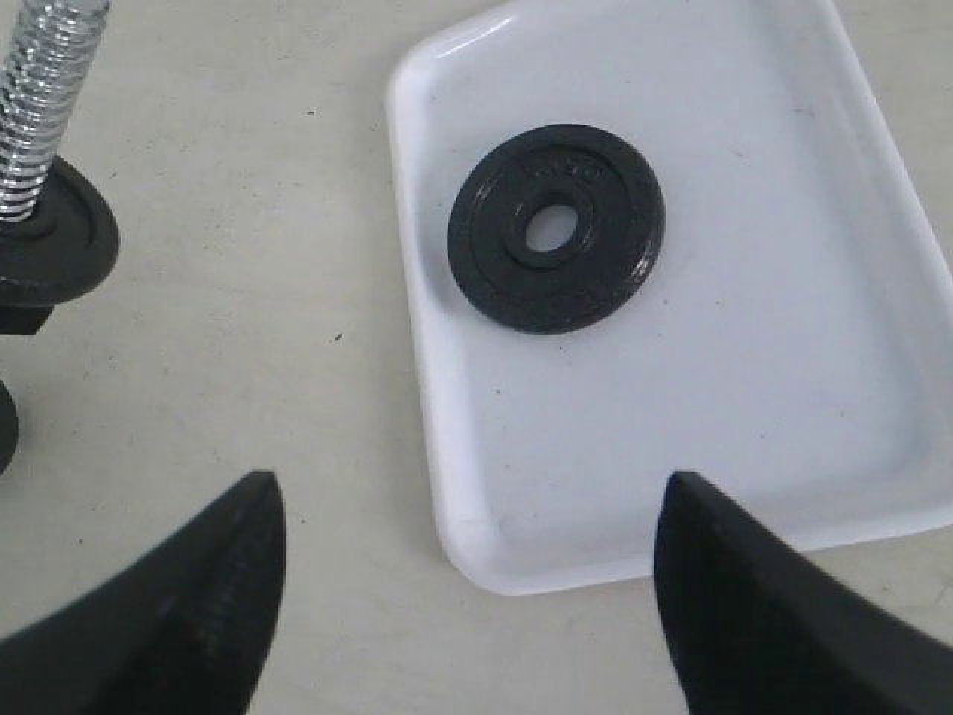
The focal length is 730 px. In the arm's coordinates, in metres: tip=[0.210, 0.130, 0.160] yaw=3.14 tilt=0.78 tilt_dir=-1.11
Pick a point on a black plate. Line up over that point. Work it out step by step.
Black plate: at (554, 227)
Going straight down, the gripper lands at: (648, 553)
Offset right in the image ≈ -0.031 m
Offset up in the image ≈ 0.135 m
Image right, in the arm's axes = (cos(yaw), sin(yaw)) = (cos(3.14), sin(3.14)) = (-1.000, 0.002)
Image up, in the arm's axes = (-sin(yaw), cos(yaw)) = (-0.002, -1.000)
Move = offset right × image right + offset up × image up = -0.031 × (-1.000, 0.002) + 0.135 × (-0.002, -1.000) = (0.031, -0.135) m
Goal = tip + move = (0.210, 0.130) + (0.031, -0.135) = (0.241, -0.005) m
Length of the move = √(0.031² + (-0.135)²) = 0.139 m
Lined up already (within 0.02 m)? 0.139 ≥ 0.02, so no
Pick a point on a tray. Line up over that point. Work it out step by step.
Tray: at (775, 449)
Going straight down, the gripper lands at: (648, 553)
Offset right in the image ≈ 0.046 m
Offset up in the image ≈ 0.035 m
Image right, in the arm's axes = (cos(yaw), sin(yaw)) = (cos(3.14), sin(3.14)) = (-1.000, 0.002)
Image up, in the arm's axes = (-sin(yaw), cos(yaw)) = (-0.002, -1.000)
Move = offset right × image right + offset up × image up = 0.046 × (-1.000, 0.002) + 0.035 × (-0.002, -1.000) = (-0.046, -0.035) m
Goal = tip + move = (0.210, 0.130) + (-0.046, -0.035) = (0.164, 0.095) m
Length of the move = √((-0.046)² + (-0.035)²) = 0.058 m
Lined up already (within 0.02 m)? 0.058 ≥ 0.02, so no
